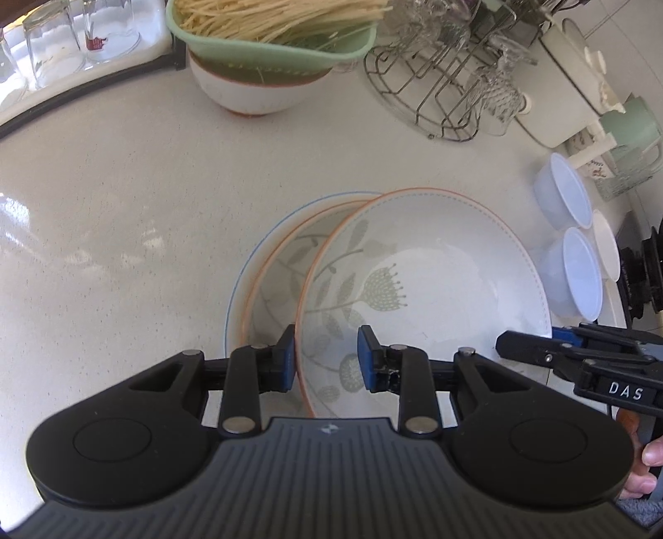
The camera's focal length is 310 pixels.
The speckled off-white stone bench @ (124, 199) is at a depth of 0.18 m.
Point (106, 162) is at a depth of 0.18 m.
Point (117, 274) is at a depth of 0.17 m.
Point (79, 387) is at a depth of 0.14 m.
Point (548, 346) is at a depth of 0.15 m.
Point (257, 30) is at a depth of 0.15 m.
